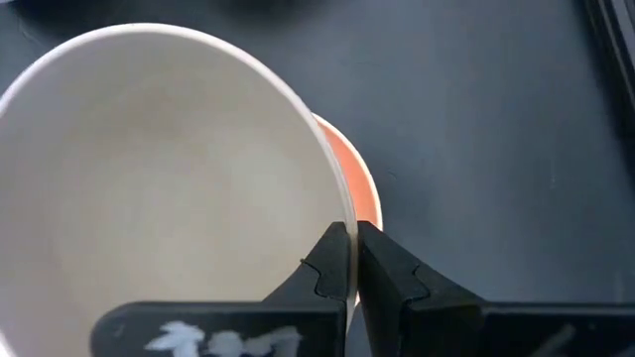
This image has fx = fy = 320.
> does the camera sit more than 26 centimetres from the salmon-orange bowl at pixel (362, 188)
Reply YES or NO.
NO.
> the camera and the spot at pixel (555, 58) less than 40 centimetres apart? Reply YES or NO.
YES.
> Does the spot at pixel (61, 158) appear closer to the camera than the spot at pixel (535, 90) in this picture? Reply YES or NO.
YES.
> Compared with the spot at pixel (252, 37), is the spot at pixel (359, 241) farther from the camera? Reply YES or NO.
NO.
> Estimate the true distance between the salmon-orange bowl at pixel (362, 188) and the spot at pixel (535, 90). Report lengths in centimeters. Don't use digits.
Sixteen centimetres.
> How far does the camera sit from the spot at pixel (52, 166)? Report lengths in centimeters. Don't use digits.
Fourteen centimetres.
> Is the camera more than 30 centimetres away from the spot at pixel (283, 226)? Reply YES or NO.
NO.
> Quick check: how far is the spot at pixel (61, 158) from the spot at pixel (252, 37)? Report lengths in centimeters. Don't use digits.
Seventeen centimetres.
